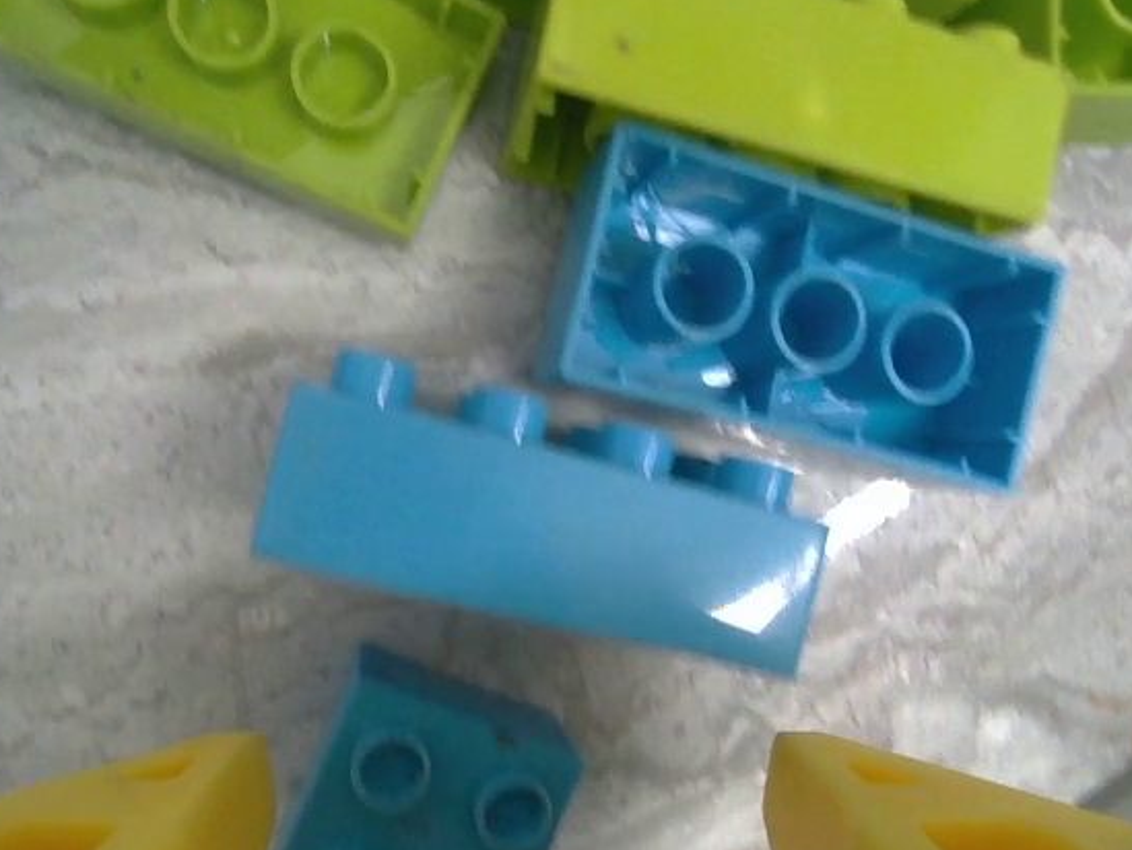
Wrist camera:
Question: If this photo were mirrored horizontally, which would appear on the left, the studs-up brick at (601, 533) or the blue brick at (417, 842)?
1: the blue brick
2: the studs-up brick
Answer: 2

Question: If the studs-up brick at (601, 533) is pushed straight away from the blue brick at (417, 842), which way does the studs-up brick at (601, 533) slide in the image, right or left?
1: right
2: left
Answer: 1

